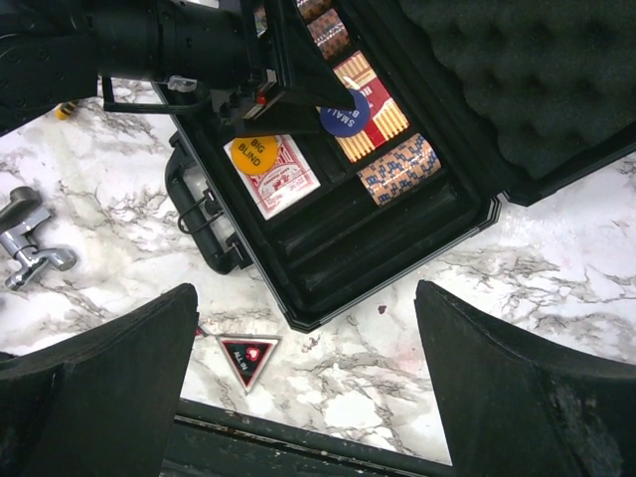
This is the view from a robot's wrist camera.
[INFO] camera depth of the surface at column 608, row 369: 6.5 cm
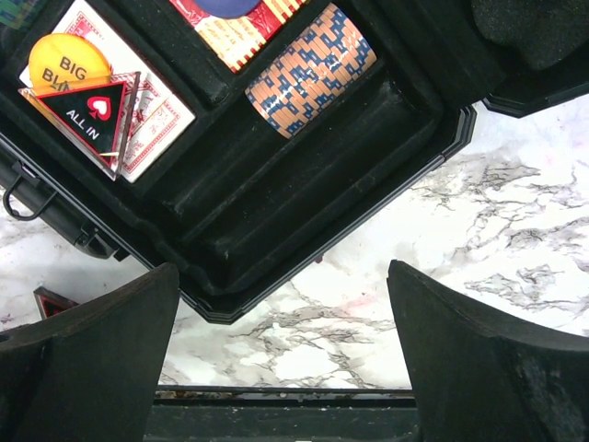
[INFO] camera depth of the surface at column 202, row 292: 25.4 cm
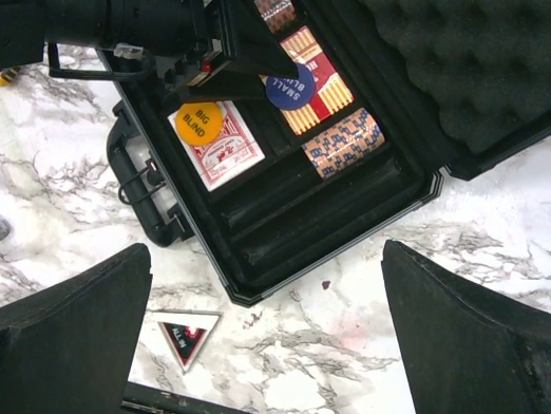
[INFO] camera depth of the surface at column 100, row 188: 46.0 cm
